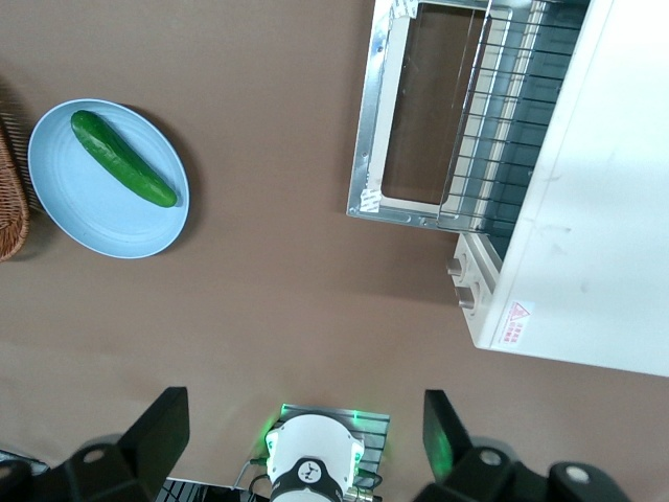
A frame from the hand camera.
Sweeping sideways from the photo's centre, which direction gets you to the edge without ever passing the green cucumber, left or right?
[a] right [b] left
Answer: a
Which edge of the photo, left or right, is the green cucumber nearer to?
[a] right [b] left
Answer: b
